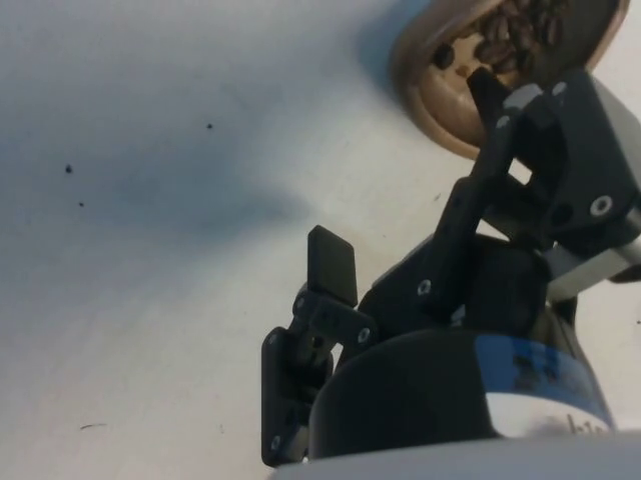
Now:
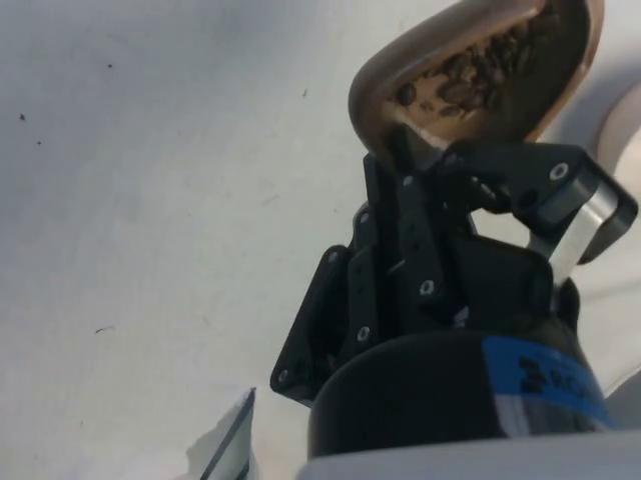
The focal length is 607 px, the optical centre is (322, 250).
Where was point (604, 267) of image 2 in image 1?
out of view
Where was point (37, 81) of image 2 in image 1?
[105, 128]
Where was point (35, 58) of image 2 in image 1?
[111, 98]
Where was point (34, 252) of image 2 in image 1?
[31, 331]
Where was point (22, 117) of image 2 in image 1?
[69, 170]
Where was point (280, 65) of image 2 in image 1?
[423, 162]
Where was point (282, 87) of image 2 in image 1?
[415, 187]
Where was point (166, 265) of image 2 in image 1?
[196, 364]
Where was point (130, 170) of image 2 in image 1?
[191, 253]
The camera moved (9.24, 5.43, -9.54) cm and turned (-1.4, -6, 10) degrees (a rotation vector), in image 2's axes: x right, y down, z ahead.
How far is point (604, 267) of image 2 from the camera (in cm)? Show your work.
Same point in image 1: out of view, so can't triangulate
Estimated depth ≈ 55.9 cm
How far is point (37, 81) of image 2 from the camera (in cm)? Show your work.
Same point in image 1: (105, 128)
Lens distortion: small
With the camera's turn undone = (105, 128) rotated by (1.4, 6, -10) degrees = (155, 150)
Disparity in x = 155 - 37 = 118 px
Pixels from centre = 155 - 322 = -167 px
Depth = (focal length × move right - pixels from centre × move ahead) / disparity = (607 × 9.24 - (-167) × (-9.54)) / 118 = (5608.68 - 1593.18) / 118 = 4015.5 / 118 = 34.0 cm
